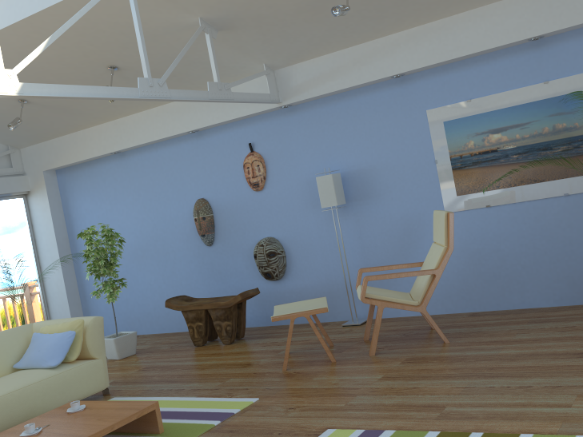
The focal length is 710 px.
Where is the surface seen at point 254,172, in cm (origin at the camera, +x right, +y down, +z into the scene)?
(-38, -47, 734)

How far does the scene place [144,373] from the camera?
6315 mm

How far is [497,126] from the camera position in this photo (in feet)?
19.9

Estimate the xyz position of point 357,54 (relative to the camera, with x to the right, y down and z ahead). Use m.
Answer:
(0.60, -1.48, 6.43)

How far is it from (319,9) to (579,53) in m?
2.10

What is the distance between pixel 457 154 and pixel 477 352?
1.96 meters

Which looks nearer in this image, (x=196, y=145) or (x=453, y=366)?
(x=453, y=366)

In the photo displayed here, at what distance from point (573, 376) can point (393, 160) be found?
2936 mm

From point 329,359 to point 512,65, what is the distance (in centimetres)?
285

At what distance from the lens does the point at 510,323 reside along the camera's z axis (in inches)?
224

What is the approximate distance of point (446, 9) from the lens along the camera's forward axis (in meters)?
5.87

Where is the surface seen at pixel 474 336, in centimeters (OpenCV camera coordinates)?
(140, 90, 548)

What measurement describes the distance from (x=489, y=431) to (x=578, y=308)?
263 cm

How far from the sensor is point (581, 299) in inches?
232

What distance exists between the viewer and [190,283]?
8041 mm

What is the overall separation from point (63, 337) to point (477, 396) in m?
3.19

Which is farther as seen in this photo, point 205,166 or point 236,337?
point 205,166

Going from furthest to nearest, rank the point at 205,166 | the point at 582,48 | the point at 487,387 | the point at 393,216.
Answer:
the point at 205,166, the point at 393,216, the point at 582,48, the point at 487,387

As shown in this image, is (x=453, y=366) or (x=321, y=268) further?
(x=321, y=268)

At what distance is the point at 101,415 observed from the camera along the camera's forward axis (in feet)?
14.2

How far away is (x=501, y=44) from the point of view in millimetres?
5777

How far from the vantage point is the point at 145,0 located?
18.9 feet

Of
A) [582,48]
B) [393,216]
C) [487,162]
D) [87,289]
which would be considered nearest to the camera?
[582,48]
